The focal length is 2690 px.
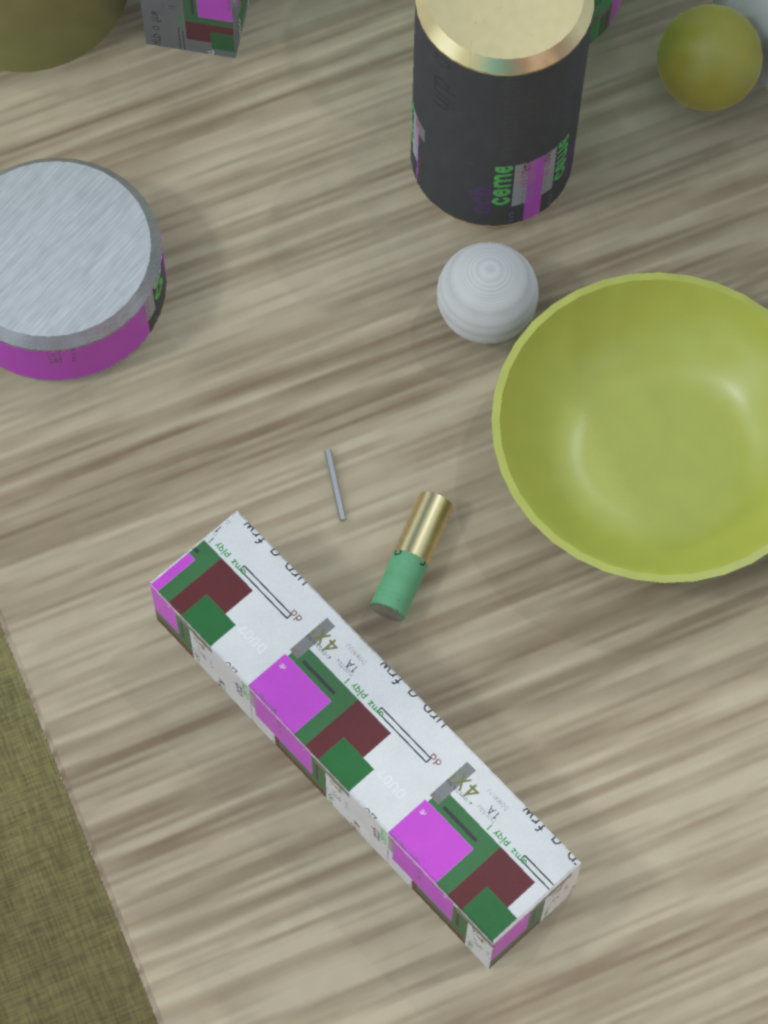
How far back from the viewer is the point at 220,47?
1.11m

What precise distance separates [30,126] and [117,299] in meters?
0.11

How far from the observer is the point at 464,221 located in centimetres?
108.4

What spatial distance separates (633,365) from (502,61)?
14.4 cm

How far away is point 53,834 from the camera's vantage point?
1.78m

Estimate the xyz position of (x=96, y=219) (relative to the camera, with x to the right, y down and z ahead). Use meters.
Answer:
(-0.112, -0.114, 1.049)

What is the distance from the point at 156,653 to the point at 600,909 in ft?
0.63

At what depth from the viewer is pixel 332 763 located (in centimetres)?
95.8

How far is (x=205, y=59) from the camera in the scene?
1118mm

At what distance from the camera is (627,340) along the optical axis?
105.6 centimetres

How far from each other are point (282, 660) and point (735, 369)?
0.22 metres

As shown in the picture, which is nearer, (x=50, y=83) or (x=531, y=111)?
(x=531, y=111)

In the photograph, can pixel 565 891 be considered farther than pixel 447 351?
No

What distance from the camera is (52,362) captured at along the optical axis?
1040 millimetres

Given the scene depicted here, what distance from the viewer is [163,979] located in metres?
0.97

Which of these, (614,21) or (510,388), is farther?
(614,21)

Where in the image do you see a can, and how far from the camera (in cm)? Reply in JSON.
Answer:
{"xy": [497, 104], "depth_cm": 99.8}

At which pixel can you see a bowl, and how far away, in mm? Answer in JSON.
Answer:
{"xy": [642, 426], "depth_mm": 1050}

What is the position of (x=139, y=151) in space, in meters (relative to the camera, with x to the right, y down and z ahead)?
(-0.100, -0.148, 1.101)
